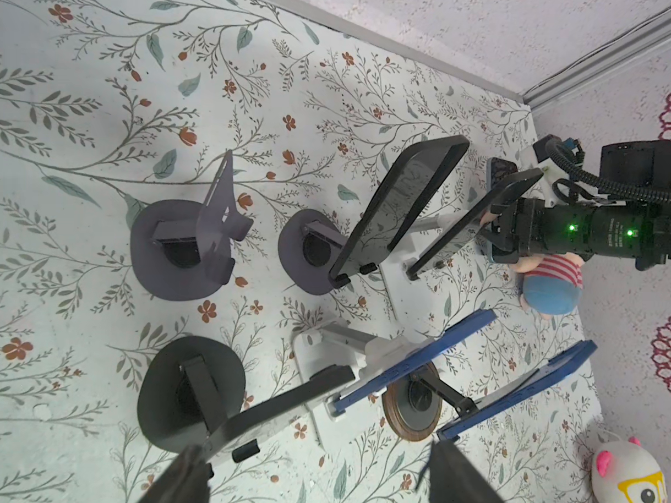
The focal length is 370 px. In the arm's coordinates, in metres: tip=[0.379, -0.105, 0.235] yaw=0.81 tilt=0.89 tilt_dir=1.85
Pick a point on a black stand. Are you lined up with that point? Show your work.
Black stand: pixel (187, 388)
Spot straight below the gripper: (232, 429)
Offset right in the image ≈ 0.021 m (measured parallel to the ground, though from here the point appears left of the landing spot)
Offset up in the image ≈ 0.006 m
Image right, in the arm's axes = (cos(yaw), sin(yaw)) = (cos(0.81), sin(0.81)) = (0.689, 0.724)
Image up, in the arm's axes = (-sin(yaw), cos(yaw)) = (-0.724, 0.689)
Move = offset right × image right + offset up × image up = 0.021 × (0.689, 0.724) + 0.006 × (-0.724, 0.689) = (0.010, 0.019) m
Target = tip + move = (0.379, -0.105) + (0.010, 0.019) = (0.389, -0.086) m
Distance to move = √(0.010² + 0.019²) = 0.021 m
Lined up (within 0.02 m)? 0.021 ≥ 0.02, so no
